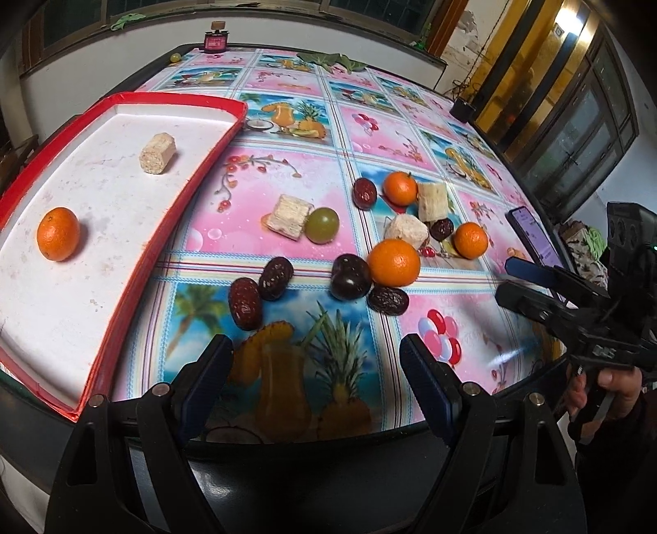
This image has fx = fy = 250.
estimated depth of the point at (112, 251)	0.131 m.
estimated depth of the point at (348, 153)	0.259 m.
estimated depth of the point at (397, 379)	0.143 m.
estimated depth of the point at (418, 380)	0.090 m.
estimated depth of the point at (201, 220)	0.168 m.
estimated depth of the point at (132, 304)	0.108 m.
